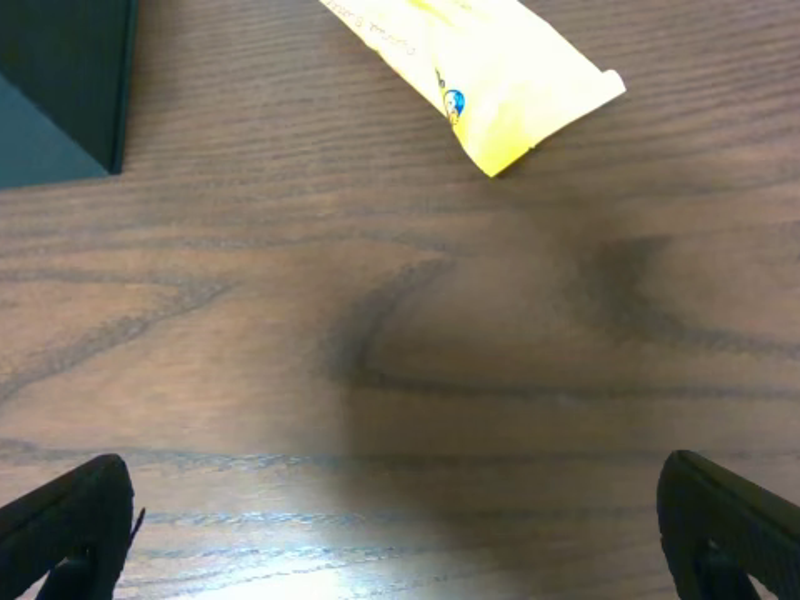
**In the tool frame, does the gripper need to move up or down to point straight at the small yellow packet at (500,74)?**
up

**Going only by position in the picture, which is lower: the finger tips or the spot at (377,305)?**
the finger tips

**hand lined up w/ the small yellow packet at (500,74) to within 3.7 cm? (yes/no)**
no

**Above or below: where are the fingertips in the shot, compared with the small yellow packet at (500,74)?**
below

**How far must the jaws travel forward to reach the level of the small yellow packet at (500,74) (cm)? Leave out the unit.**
13.1

